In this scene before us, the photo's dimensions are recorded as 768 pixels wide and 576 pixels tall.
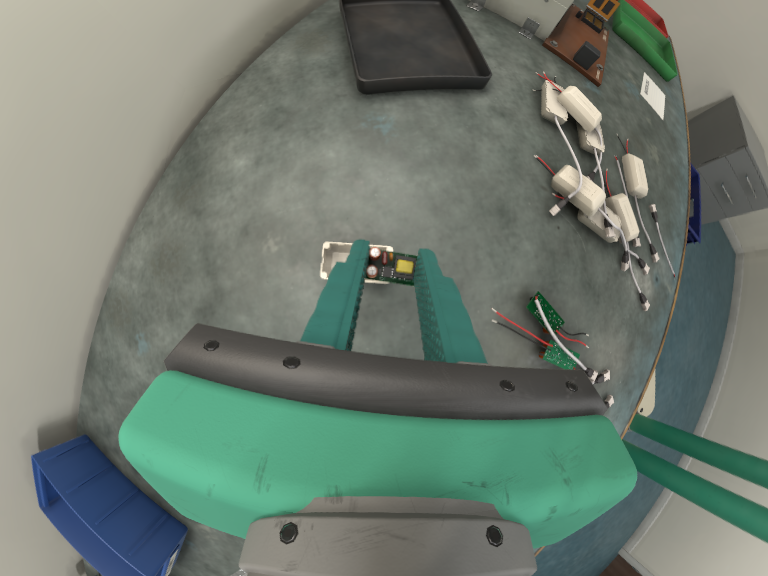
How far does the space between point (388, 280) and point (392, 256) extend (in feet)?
0.06

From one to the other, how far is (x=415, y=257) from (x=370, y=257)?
1.36 inches

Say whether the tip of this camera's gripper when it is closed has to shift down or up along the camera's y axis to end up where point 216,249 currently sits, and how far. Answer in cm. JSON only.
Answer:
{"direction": "up", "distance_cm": 2.2}

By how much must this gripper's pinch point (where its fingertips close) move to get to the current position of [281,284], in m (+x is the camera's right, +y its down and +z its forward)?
(-0.110, 0.016, 0.080)

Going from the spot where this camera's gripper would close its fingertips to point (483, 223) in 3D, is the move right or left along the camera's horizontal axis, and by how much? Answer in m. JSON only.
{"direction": "right", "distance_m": 0.102}

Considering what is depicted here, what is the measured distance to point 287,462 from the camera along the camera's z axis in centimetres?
4.6

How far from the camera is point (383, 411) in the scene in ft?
0.21

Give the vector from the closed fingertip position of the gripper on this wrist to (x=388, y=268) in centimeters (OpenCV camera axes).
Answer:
(-0.3, 0.5, 1.0)

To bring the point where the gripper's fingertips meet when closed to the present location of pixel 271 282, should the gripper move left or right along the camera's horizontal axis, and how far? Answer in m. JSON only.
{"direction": "left", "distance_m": 0.121}

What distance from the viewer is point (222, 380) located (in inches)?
2.43

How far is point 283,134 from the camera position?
29.5cm

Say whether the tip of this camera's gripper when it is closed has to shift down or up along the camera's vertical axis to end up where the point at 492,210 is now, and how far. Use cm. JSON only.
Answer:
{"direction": "up", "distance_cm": 6.6}

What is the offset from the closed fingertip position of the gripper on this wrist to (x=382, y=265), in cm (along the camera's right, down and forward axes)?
(-0.7, 0.3, 1.4)

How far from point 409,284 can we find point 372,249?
0.04 m

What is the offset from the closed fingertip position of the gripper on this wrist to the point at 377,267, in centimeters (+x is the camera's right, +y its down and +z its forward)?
(-1.1, 0.4, 1.4)

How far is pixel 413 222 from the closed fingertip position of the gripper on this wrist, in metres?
0.10

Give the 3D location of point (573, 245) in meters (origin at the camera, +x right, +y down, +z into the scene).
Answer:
(0.233, -0.052, 0.308)

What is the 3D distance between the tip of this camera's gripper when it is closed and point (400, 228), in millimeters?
99

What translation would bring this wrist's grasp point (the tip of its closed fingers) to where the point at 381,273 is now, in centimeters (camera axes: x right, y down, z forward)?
(-0.8, 0.9, 1.4)

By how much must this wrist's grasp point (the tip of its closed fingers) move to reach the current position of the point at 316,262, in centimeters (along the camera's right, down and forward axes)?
(-7.4, -0.6, 8.3)
